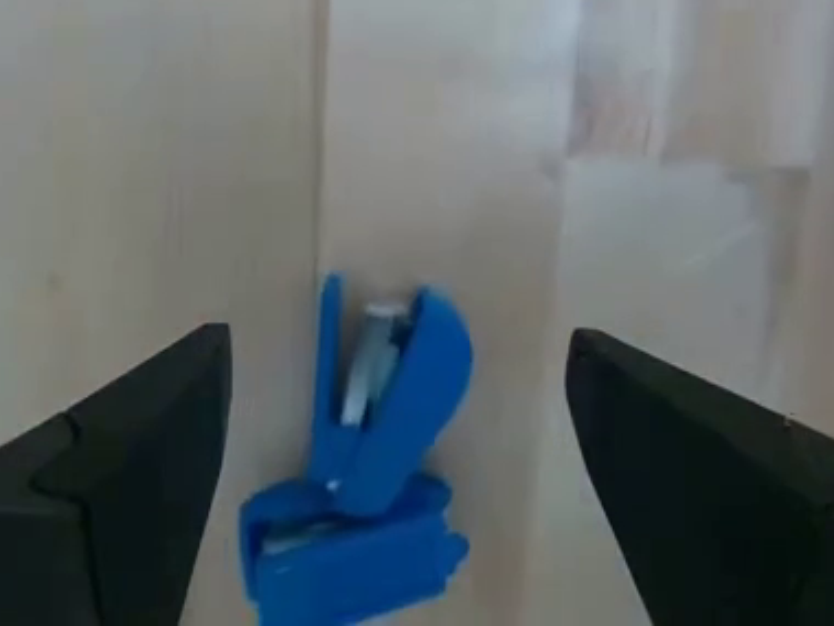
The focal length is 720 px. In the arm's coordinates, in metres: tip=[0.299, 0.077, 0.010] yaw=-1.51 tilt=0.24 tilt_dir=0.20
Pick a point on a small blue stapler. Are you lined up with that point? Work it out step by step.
Small blue stapler: pixel (369, 440)
Spot straight below the gripper: (403, 337)
Error right in the picture ≈ -0.006 m
Error up in the picture ≈ -0.017 m
Picture right, in the arm's axes = (cos(yaw), sin(yaw)) = (cos(-1.51), sin(-1.51)) = (0.061, -0.998)
Picture up, in the arm's axes = (-sin(yaw), cos(yaw)) = (0.998, 0.061)
Move = error right × picture right + error up × picture up = -0.006 × (0.061, -0.998) + (-0.017) × (0.998, 0.061) = (-0.017, 0.005) m
Target = tip + move = (0.299, 0.077) + (-0.017, 0.005) = (0.282, 0.082) m
Length of the move = √((-0.017)² + 0.005²) = 0.018 m
Lined up (within 0.02 m)? 0.018 < 0.02, so yes
